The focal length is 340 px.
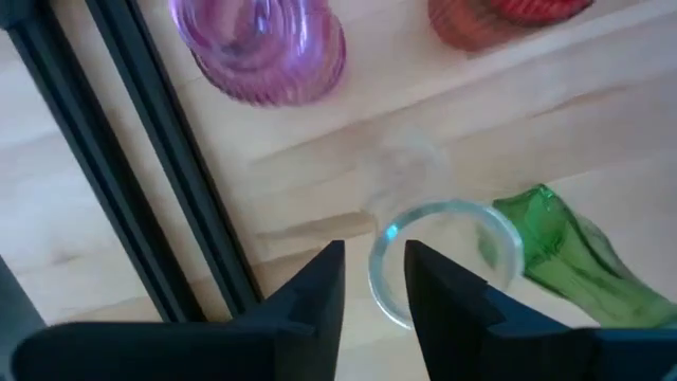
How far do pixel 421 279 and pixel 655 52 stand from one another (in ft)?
0.781

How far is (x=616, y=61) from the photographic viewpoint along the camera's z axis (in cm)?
21.2

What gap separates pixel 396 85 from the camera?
22.1 cm

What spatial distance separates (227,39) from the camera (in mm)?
107

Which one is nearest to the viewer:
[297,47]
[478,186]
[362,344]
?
[297,47]

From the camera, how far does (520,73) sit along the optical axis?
21.6cm

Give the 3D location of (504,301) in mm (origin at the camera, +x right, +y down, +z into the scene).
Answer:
(32, 21, 67)

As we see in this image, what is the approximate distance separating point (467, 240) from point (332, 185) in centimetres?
10.4

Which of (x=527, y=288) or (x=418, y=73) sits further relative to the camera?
(x=527, y=288)

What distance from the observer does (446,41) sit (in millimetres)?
210

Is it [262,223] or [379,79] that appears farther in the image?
[262,223]

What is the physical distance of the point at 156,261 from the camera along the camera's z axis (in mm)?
243

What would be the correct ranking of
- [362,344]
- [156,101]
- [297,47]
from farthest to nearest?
1. [362,344]
2. [156,101]
3. [297,47]

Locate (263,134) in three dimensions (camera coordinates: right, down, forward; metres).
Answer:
(-0.053, -0.040, 0.234)

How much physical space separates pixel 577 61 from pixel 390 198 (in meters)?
0.145

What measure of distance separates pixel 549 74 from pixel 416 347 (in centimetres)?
22.3

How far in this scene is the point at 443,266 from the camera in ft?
0.279

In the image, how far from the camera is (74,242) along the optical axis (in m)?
0.257

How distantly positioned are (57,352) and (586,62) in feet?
0.897

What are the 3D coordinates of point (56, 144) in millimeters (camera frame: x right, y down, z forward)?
(-197, -34, 234)

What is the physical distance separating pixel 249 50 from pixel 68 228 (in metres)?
0.234

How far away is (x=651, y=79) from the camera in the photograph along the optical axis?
0.214 m

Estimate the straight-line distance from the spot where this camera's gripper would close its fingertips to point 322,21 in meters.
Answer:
0.097

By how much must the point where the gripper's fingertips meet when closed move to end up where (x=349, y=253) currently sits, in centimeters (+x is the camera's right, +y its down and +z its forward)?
(-0.4, 2.6, 14.8)

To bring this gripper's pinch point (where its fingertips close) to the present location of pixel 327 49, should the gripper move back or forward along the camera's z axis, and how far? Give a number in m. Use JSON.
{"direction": "forward", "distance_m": 0.045}

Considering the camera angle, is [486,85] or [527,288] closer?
[486,85]

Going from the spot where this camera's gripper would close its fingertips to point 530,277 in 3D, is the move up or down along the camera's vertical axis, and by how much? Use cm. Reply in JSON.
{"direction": "down", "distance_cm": 4.0}
